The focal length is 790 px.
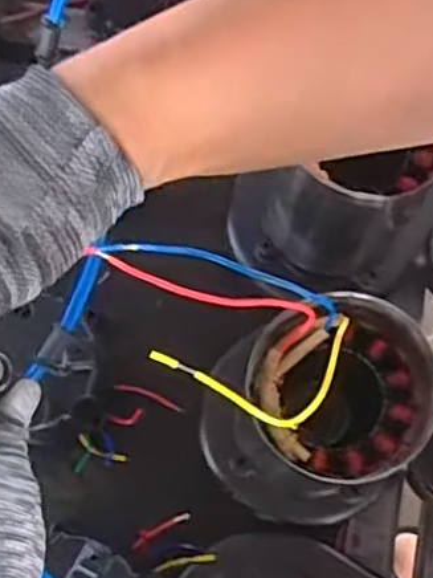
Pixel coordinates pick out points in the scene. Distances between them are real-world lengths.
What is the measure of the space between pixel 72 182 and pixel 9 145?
0.022 meters

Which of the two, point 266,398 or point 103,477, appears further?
point 103,477

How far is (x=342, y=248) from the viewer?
543mm

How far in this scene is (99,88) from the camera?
0.849ft

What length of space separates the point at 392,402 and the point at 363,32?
208mm

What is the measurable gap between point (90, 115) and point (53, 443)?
330 millimetres

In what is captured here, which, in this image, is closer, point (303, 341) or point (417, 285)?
point (303, 341)

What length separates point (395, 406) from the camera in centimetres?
41.2

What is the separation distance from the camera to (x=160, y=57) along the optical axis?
0.854 ft

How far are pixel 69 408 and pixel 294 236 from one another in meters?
0.192

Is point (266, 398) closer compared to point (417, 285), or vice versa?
point (266, 398)

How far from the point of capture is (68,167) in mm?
251

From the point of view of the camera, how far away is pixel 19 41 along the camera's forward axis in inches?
24.58

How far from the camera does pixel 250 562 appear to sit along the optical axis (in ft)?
1.596

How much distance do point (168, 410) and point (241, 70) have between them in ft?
1.037

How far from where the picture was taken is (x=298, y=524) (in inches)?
19.85

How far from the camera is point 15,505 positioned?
34.5 centimetres

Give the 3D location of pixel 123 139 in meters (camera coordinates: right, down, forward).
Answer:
(-0.031, -0.048, 0.264)

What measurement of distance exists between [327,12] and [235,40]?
3.0 cm

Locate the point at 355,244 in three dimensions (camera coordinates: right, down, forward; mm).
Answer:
(92, -28, 540)

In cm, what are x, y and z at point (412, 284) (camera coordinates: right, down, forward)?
(13.6, -0.2, 56.6)
